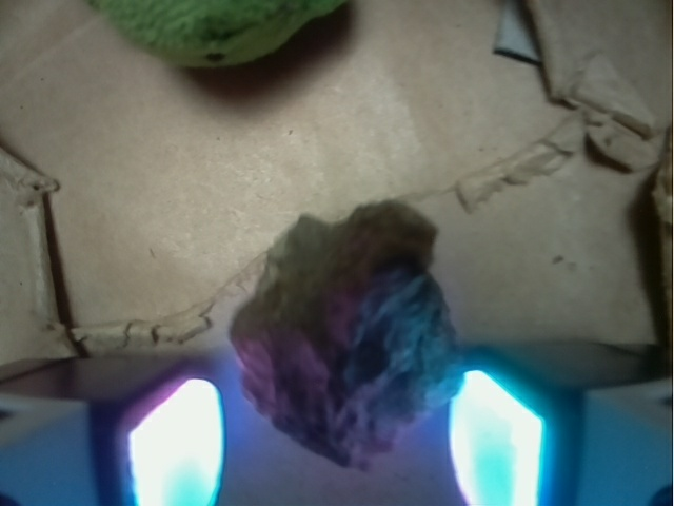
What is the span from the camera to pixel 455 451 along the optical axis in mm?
64

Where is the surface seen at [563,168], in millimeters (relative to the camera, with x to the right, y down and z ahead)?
(44, -16, 60)

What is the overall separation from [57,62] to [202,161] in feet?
0.13

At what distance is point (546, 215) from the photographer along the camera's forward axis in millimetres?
61

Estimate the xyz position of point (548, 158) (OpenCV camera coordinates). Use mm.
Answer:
(41, -18, 60)

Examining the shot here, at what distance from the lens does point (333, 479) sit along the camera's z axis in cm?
6.5

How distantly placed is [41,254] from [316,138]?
59 mm

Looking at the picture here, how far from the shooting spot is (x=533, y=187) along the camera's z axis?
61mm

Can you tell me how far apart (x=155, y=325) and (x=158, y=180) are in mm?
28

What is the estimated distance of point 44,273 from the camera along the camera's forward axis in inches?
2.58

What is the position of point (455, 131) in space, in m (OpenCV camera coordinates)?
(0.024, -0.023, 0.062)

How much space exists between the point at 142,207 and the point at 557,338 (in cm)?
8.2

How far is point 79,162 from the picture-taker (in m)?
0.07

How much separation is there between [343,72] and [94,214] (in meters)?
0.06

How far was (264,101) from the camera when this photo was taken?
0.210 ft

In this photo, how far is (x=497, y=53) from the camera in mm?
61

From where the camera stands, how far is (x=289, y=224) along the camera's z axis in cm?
6.4
